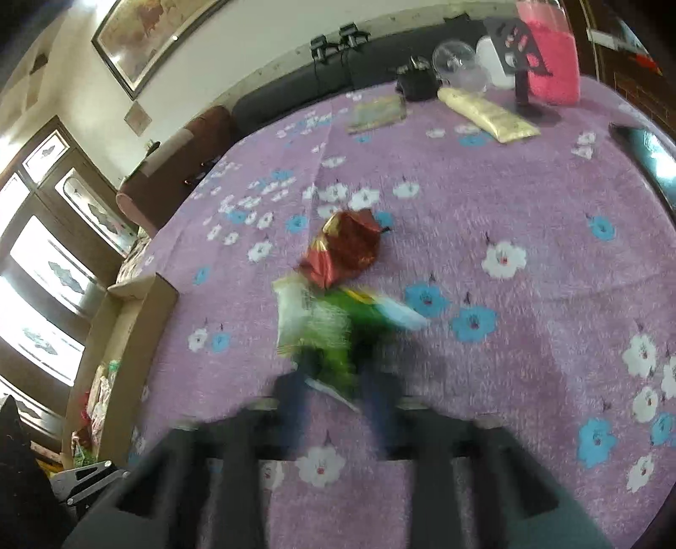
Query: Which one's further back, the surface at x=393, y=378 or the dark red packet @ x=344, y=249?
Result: The dark red packet @ x=344, y=249
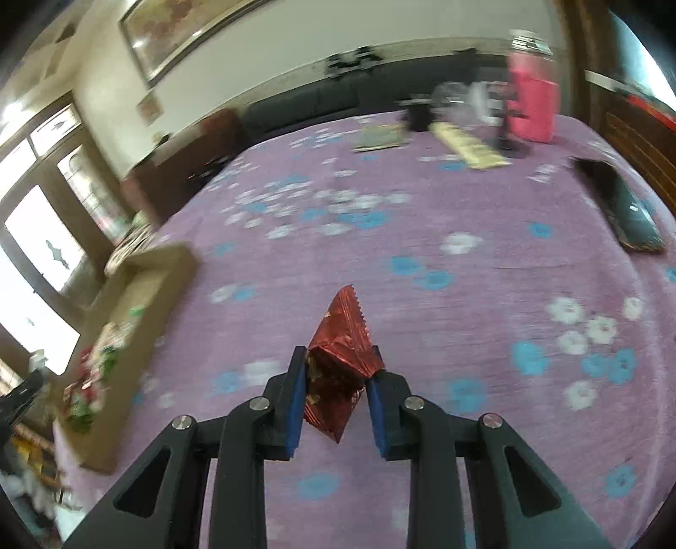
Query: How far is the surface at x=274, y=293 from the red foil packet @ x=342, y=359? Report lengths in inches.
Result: ~5.3 in
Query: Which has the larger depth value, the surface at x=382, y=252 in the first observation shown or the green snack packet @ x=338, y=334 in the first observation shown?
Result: The surface at x=382, y=252 in the first observation shown
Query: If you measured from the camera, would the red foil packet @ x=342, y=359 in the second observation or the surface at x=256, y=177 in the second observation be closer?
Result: The red foil packet @ x=342, y=359 in the second observation
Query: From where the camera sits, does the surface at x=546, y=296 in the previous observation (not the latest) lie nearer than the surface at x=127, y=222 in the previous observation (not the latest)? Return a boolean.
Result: True
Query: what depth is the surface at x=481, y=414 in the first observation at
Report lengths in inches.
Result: ~3.4 in
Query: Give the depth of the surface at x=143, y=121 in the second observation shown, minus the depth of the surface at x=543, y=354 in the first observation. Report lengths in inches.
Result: 60.3 in
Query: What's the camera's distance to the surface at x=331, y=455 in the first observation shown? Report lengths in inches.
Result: ~4.1 in
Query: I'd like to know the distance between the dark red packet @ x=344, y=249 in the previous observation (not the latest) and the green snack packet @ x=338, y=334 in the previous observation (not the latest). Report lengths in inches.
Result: ~2.0 in
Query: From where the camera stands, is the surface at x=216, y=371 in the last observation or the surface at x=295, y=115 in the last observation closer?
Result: The surface at x=216, y=371 in the last observation
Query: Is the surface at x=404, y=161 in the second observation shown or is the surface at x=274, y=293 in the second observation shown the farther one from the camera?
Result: The surface at x=404, y=161 in the second observation shown
